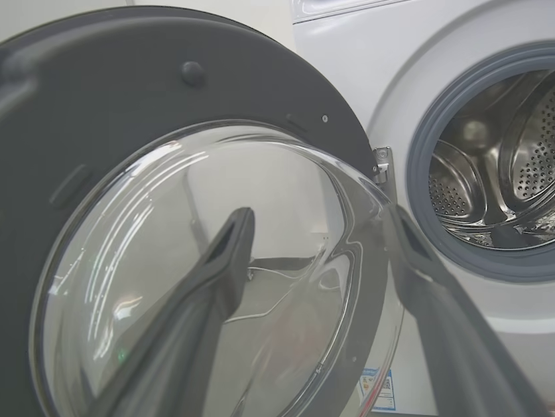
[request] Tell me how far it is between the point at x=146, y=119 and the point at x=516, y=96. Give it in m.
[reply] 0.781 m
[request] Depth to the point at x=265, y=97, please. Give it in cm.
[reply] 28.5 cm
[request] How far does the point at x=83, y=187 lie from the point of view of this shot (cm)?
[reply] 20.6 cm
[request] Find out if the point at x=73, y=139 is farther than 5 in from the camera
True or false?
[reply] true
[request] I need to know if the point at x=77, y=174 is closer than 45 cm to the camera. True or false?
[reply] true
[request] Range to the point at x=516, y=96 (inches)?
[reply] 25.5 in
